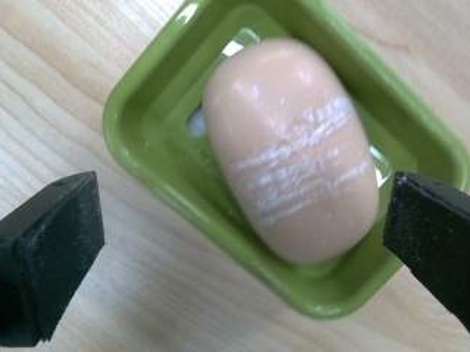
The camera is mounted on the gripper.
quick one: x, y, z of the tan oval soap bar from the camera in cm? axes x forward, y left, z up.
[11.0, -2.3, 1.2]
